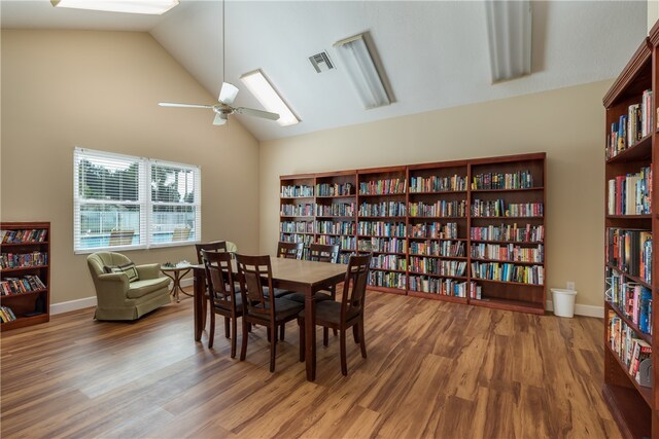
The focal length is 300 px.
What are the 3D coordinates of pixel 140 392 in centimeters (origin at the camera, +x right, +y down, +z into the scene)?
(-139, 128, 221)

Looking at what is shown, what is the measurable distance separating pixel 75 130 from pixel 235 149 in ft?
8.81

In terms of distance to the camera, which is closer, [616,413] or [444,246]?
[616,413]

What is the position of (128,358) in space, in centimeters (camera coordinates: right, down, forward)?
(-183, 127, 274)

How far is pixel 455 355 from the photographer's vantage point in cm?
283

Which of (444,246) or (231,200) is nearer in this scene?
(444,246)

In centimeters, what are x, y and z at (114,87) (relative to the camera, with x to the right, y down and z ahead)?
(-318, -195, 445)

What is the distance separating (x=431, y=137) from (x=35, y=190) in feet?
18.3

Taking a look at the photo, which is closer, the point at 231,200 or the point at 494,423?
the point at 494,423

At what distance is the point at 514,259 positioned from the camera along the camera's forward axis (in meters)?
4.11

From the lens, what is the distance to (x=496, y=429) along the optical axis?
6.05ft

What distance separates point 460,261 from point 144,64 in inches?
230

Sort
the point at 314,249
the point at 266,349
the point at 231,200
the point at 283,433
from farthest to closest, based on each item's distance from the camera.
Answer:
1. the point at 231,200
2. the point at 314,249
3. the point at 266,349
4. the point at 283,433

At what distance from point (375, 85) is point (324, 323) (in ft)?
12.4

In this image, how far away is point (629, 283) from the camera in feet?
6.02

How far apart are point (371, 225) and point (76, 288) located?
4446mm

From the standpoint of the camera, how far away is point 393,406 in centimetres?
207

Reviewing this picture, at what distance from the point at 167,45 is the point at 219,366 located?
5169 mm

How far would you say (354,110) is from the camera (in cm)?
534

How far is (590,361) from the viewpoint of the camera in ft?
8.80

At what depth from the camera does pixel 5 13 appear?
10.7 ft

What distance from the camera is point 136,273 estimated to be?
13.6 ft

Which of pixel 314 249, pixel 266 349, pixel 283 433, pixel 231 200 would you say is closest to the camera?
pixel 283 433
